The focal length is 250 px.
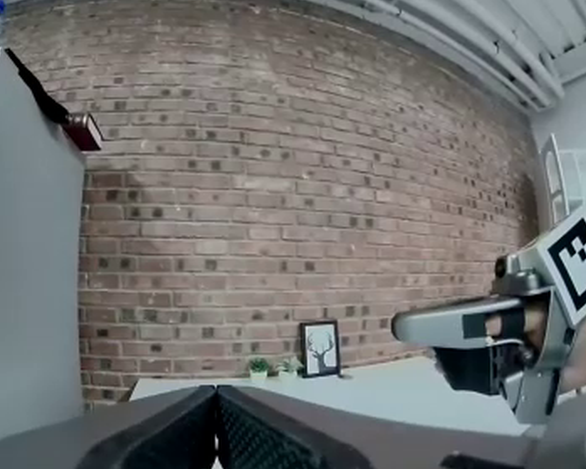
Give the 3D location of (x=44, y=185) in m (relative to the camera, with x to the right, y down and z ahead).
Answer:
(-0.537, -0.132, 0.394)

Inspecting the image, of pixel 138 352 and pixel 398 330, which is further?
pixel 138 352

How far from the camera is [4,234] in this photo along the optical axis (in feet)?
0.85

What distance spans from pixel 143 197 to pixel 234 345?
61.0 centimetres

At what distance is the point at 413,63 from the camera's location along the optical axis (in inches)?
57.36

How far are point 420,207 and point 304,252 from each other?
26.45 inches

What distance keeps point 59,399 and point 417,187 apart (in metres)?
1.61

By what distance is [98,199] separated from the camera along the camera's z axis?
69.3 cm

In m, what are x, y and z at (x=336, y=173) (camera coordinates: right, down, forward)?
(0.181, -0.245, 1.070)

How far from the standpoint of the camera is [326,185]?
3.420ft

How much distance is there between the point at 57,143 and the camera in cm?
44.2

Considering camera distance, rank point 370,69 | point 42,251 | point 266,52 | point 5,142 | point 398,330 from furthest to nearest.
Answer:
1. point 370,69
2. point 266,52
3. point 42,251
4. point 5,142
5. point 398,330

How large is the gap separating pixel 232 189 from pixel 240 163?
0.338ft

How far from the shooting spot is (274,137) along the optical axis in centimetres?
98.2

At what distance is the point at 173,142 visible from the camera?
825 millimetres

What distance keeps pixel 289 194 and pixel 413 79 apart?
1.14 m

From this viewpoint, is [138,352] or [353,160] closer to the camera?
[138,352]

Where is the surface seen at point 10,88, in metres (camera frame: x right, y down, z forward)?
(-0.456, -0.287, 0.242)

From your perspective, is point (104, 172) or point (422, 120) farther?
point (422, 120)

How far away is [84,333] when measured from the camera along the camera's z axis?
0.61 m

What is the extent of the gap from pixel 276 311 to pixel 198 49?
1.11m

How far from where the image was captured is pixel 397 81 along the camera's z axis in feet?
4.40

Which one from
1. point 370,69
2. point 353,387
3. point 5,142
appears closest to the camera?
point 5,142
